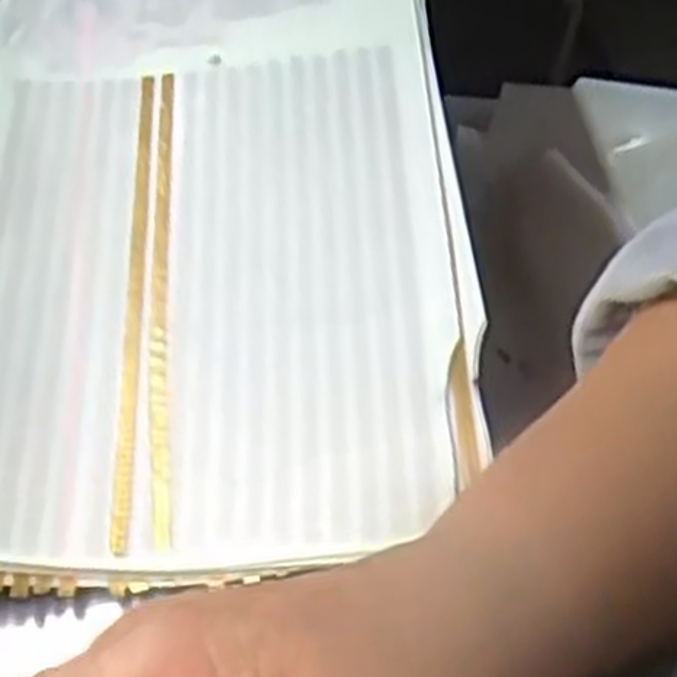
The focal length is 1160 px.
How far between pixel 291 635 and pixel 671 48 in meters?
1.37

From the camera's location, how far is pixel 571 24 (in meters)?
1.30

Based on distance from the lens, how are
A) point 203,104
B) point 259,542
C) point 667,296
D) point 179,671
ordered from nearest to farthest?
point 179,671
point 667,296
point 259,542
point 203,104

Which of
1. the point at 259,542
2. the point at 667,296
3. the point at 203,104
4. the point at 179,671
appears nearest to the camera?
the point at 179,671

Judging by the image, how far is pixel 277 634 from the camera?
214mm

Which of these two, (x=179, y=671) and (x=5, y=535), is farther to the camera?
(x=5, y=535)

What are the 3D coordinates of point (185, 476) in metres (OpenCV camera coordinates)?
(-0.051, 0.046, 0.386)

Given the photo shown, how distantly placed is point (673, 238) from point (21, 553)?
218mm

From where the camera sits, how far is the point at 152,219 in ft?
1.52

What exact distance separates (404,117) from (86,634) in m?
0.25

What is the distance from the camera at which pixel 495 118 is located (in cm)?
111.2

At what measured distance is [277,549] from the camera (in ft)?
1.19

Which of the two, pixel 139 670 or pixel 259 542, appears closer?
pixel 139 670

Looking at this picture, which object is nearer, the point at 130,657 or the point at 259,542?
the point at 130,657

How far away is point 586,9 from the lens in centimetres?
129.6

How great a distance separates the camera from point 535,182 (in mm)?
1113

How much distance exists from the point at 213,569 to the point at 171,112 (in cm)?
22.0

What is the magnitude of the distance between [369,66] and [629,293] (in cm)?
20.2

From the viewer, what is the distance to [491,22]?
4.056 ft

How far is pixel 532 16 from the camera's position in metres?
1.30

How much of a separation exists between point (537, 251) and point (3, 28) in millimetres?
640

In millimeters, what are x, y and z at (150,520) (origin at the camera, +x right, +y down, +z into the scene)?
(-62, 60, 377)

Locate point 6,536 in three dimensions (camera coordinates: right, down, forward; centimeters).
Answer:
(-10.7, 6.4, 36.5)
